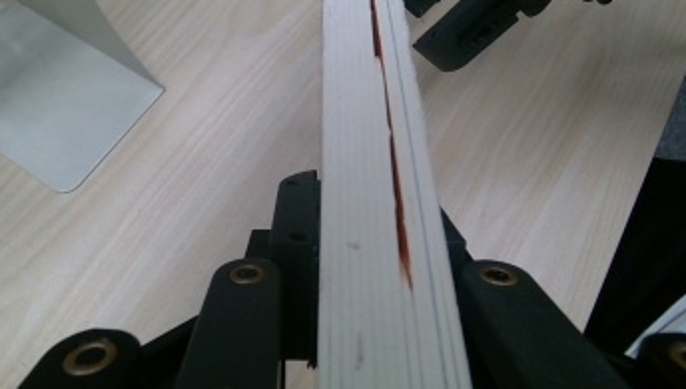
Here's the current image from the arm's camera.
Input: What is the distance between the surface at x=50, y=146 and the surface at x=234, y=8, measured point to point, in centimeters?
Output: 14.4 centimeters
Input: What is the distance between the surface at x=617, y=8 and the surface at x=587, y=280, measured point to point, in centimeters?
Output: 19.5 centimeters
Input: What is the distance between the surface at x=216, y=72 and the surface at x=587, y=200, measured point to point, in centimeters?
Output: 22.9 centimeters
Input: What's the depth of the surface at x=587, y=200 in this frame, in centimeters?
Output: 24.9 centimeters
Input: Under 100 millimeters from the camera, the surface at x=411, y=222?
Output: yes
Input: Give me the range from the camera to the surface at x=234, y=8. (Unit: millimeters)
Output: 284 millimeters
